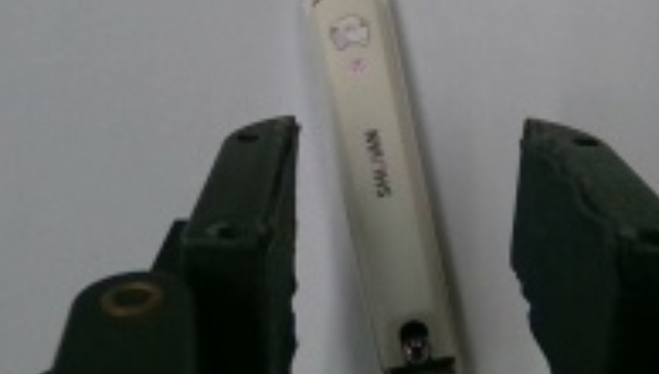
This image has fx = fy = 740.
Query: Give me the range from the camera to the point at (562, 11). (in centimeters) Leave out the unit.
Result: 13.4
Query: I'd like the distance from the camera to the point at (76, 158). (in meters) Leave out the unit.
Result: 0.137
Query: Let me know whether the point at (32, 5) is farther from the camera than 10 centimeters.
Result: Yes.
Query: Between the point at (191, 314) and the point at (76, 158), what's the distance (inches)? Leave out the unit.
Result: 3.2
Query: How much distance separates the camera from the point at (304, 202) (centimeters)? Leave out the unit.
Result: 13.2
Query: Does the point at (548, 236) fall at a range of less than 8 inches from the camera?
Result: Yes.
